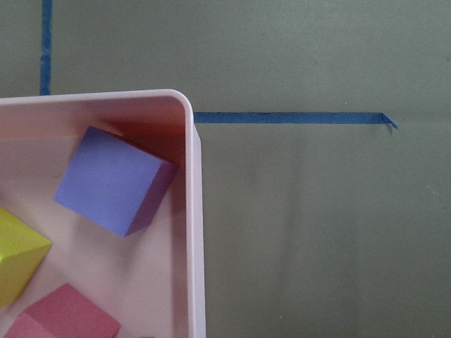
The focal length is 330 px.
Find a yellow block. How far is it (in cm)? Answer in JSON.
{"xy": [24, 246], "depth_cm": 26.6}
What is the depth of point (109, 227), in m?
0.233
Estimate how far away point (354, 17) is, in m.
0.290
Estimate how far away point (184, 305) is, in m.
0.287
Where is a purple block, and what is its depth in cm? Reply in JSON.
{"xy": [115, 183], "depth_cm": 23.5}
